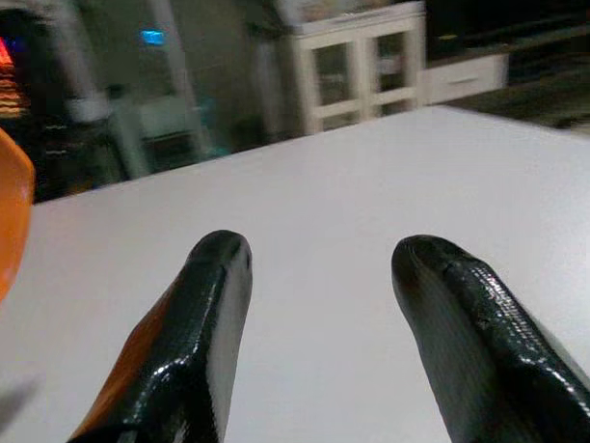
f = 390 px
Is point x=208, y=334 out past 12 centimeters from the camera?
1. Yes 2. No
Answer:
2
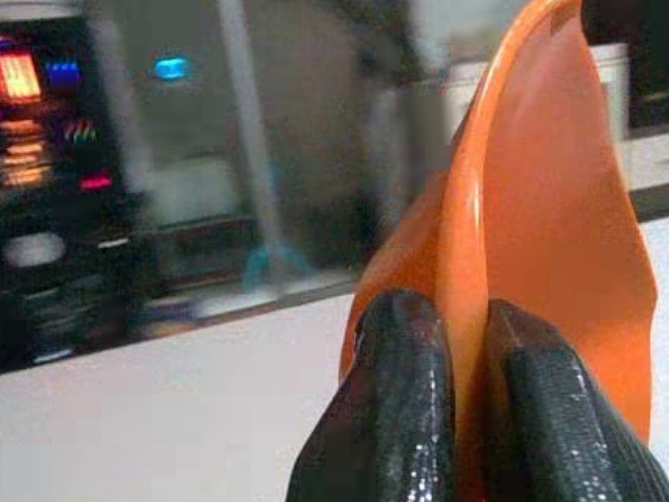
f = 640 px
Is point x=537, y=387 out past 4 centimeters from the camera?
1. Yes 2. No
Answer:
1
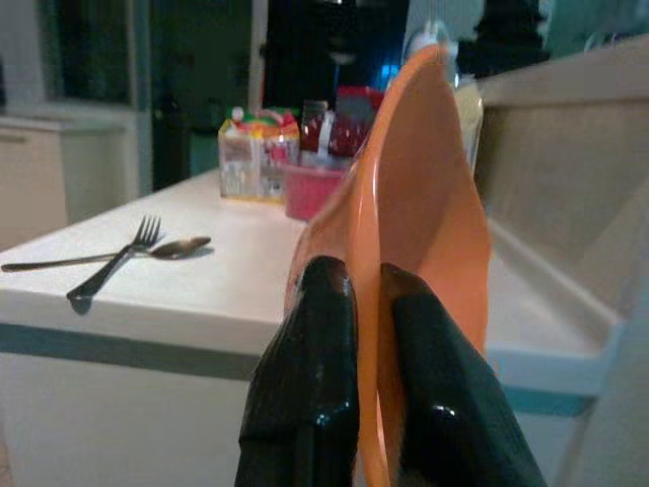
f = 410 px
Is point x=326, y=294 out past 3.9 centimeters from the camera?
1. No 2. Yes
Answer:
2
